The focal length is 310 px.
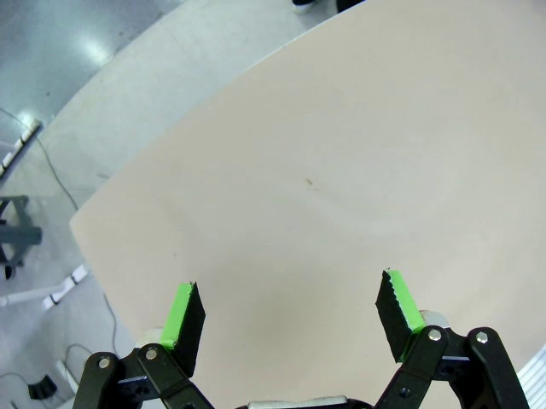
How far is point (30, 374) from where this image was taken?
1451 millimetres

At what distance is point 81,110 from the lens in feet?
4.897

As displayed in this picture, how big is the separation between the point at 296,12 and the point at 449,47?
4.180ft

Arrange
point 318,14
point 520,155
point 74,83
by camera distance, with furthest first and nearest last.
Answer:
point 74,83, point 318,14, point 520,155

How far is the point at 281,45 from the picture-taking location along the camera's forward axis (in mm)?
1372

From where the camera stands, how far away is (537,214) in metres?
0.330

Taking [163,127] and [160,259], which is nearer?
[160,259]

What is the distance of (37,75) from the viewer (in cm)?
157.8

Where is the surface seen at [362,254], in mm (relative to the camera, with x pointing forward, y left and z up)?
(361, -108, -55)

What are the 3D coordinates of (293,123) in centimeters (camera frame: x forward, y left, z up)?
(38.3, -2.7, 10.8)

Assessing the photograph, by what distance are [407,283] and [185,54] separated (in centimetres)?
153.2

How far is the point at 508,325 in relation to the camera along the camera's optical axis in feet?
1.064

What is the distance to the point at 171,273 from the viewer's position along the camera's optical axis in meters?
0.389

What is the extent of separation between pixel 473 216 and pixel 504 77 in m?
0.232

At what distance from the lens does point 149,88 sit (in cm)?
144.1

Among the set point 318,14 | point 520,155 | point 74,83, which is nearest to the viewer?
point 520,155

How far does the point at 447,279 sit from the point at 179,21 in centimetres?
174.7

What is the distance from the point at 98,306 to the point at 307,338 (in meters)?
1.459

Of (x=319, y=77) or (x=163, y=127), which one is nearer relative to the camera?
(x=319, y=77)

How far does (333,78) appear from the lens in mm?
381

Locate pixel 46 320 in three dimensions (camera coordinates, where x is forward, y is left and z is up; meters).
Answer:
(1.448, 1.388, -0.686)

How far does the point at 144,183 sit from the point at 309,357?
318 millimetres

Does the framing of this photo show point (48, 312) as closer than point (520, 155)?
No
